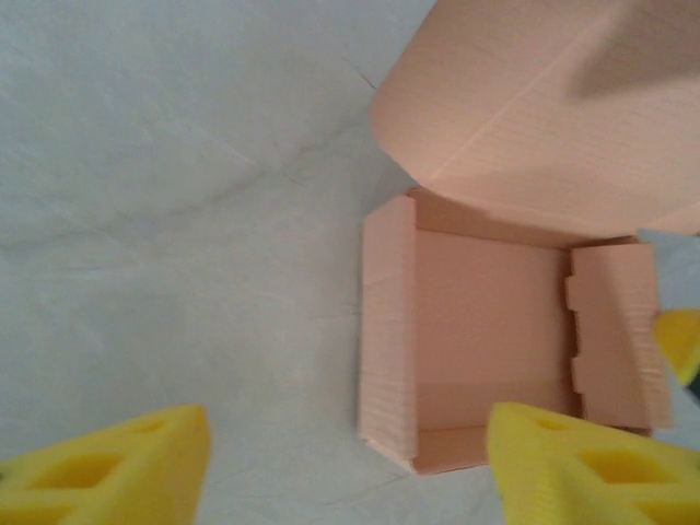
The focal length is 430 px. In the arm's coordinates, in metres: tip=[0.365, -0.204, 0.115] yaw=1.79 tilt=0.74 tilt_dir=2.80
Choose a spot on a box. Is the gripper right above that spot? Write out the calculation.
Box: at (543, 136)
Going straight down, the gripper lands at: (245, 381)
Offset right in the picture ≈ 0.077 m
Offset up in the picture ≈ 0.084 m
Picture right, in the arm's axes = (cos(yaw), sin(yaw)) = (cos(1.79), sin(1.79)) = (-0.217, 0.976)
Picture up, in the arm's axes = (-sin(yaw), cos(yaw)) = (-0.976, -0.217)
Move = offset right × picture right + offset up × picture up = 0.077 × (-0.217, 0.976) + 0.084 × (-0.976, -0.217) = (-0.099, 0.057) m
New position = tip + move = (0.365, -0.204) + (-0.099, 0.057) = (0.266, -0.147) m
Distance to move = √((-0.099)² + 0.057²) = 0.114 m
Lined up (within 0.02 m)? 0.114 ≥ 0.02, so no
